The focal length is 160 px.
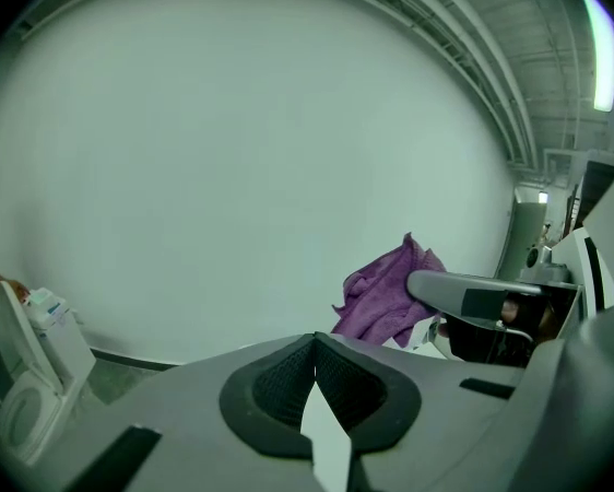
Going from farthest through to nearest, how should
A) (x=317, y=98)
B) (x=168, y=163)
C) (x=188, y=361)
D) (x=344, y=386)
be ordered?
(x=188, y=361)
(x=317, y=98)
(x=168, y=163)
(x=344, y=386)

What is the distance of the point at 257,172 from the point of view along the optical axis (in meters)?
0.663

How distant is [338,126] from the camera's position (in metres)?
0.705

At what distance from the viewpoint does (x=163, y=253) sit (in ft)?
2.011

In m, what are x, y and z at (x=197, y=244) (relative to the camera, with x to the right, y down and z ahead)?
(-0.489, -0.011, 0.660)

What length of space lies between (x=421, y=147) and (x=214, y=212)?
4.193ft

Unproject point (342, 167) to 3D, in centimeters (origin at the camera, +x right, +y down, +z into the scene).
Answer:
(17.5, -38.8, 77.0)

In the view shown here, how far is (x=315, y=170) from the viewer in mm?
735

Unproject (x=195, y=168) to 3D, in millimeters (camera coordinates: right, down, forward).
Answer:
(-461, -323, 577)

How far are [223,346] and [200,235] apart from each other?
66.2 centimetres

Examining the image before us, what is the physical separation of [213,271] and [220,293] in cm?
12.1

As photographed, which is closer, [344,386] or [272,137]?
[344,386]

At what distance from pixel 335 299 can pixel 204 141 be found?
105.6cm

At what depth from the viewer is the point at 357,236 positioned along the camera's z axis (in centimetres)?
90.5

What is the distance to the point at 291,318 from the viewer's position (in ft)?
3.011

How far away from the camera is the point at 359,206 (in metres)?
0.856

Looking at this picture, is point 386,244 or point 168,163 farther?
point 386,244

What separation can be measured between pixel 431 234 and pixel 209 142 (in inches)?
59.64

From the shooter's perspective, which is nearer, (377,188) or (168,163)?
(168,163)

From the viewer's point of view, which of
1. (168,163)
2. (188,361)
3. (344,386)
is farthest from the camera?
(188,361)

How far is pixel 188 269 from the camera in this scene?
0.670m

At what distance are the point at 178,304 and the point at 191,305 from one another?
0.070 m

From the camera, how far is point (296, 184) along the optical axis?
2.389 feet
